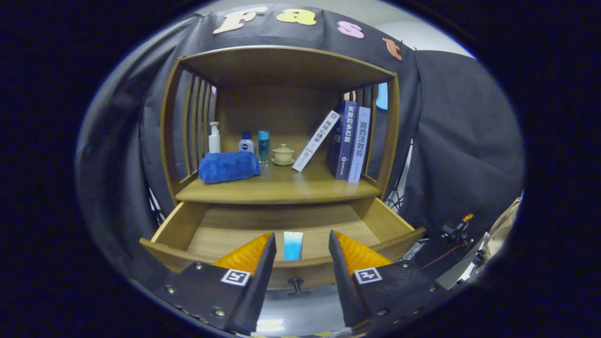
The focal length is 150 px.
1. Quick sanity check: the rolled blue towel @ (229, 166) more than 7 in out from the camera? Yes or no?
Yes.
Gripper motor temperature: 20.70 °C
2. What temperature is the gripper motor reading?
The gripper motor is reading 20.70 °C.
3. If I'm looking through this camera, how far away is the pulled-out wooden drawer @ (178, 225)? Reply in plain English.
About 9.6 in from the camera.
4. what is distance between the white pump bottle @ (214, 137) and the white book @ (315, 141)
Reply in plain English.
roughly 14.0 in
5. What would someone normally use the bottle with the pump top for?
It is normally used to dispense a liquid, such as soap or lotion, by pressing the top.
6. distance from camera to the point @ (281, 190)? Reply in plain English.
Somewhere near 14.5 in.
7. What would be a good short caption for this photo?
Gripper facing a wooden shelf with an open drawer
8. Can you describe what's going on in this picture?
A gripper with two orange-lined fingers is in front of a wooden shelf unit with an open drawer. The shelf holds bottles, a blue towel, a small lidded pot and some books, and a blue-and-white tube is by the drawer. Dark cloth hangs behind it all, with colourful letters along the top.
